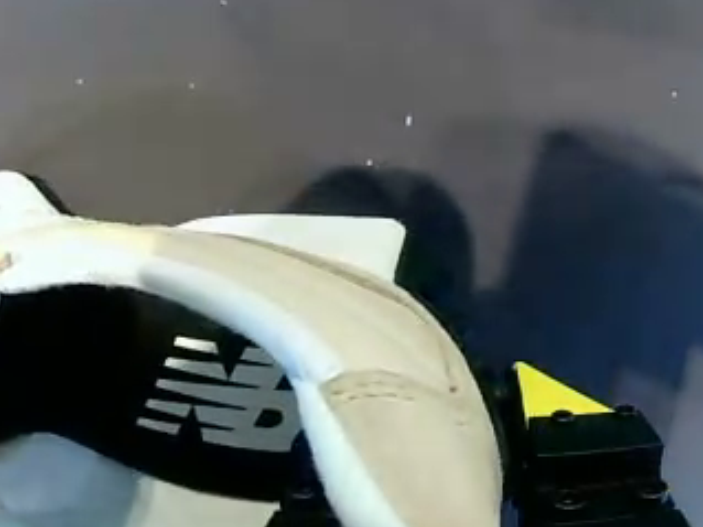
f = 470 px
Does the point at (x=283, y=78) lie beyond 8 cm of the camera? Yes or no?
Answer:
Yes.
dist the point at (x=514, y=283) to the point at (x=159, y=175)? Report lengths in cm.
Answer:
14.0 cm.
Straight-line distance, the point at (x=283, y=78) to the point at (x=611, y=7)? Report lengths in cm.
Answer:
15.4 cm.
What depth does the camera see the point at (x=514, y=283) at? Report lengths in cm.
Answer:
16.8 cm.
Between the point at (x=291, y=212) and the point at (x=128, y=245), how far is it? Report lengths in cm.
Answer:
8.9 cm.
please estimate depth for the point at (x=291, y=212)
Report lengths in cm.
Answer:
16.4 cm.
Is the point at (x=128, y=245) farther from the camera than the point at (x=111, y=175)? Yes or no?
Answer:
No.
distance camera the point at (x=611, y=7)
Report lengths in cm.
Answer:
16.7 cm.
